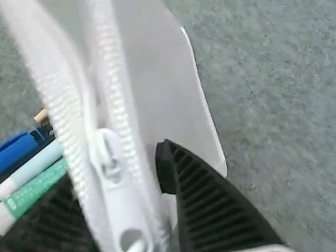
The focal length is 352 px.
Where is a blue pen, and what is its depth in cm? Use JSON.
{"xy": [11, 153], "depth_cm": 23.3}
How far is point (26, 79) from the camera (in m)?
0.256
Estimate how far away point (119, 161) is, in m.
0.097
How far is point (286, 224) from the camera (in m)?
0.271
